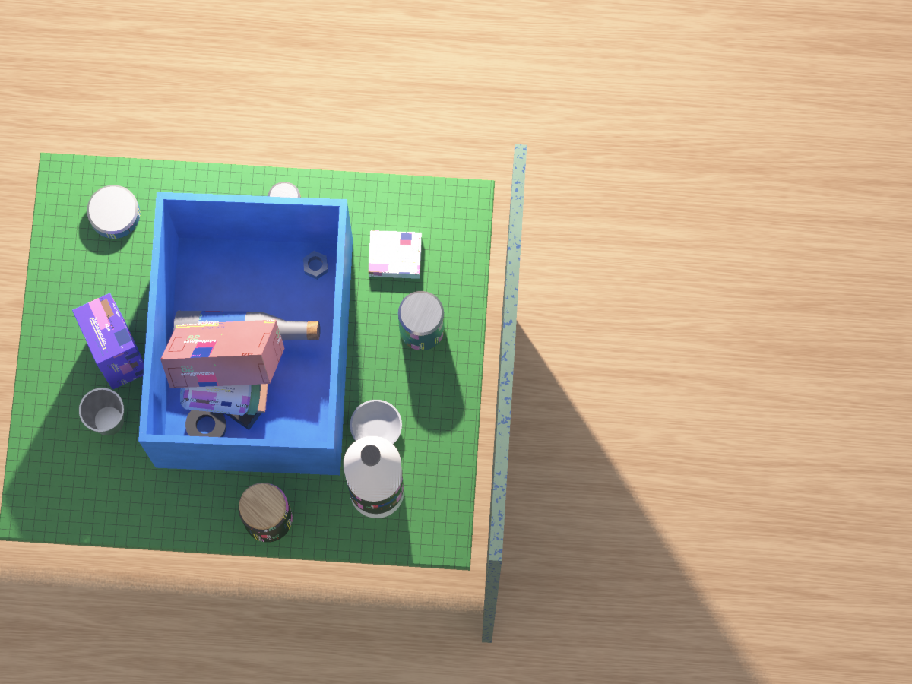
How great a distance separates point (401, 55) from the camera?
5071mm

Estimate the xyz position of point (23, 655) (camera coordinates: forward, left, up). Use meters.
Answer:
(4.773, 0.854, -0.619)

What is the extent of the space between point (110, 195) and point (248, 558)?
42.14 inches

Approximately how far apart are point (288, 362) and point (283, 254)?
0.600 feet

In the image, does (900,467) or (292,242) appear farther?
(900,467)

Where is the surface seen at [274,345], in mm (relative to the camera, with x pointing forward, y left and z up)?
(3777, 283, -5)

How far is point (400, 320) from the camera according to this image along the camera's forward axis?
3.876 m

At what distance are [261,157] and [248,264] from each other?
1.044 m

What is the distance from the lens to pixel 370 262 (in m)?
3.983

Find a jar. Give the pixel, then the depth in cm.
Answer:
(222, 399), 381.9 cm

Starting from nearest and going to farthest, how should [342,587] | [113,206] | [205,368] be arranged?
1. [205,368]
2. [113,206]
3. [342,587]

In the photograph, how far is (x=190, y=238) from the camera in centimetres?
401.8

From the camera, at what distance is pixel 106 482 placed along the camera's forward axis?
3923 mm

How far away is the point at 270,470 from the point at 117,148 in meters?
1.334

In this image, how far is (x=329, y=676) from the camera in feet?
15.626

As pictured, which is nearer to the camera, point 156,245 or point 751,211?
point 156,245

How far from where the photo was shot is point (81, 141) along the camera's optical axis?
5026 millimetres

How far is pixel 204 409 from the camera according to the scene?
12.561ft
